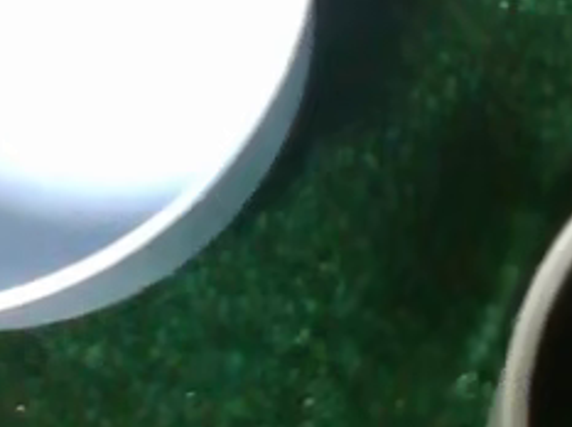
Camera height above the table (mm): 254
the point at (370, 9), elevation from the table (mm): 0
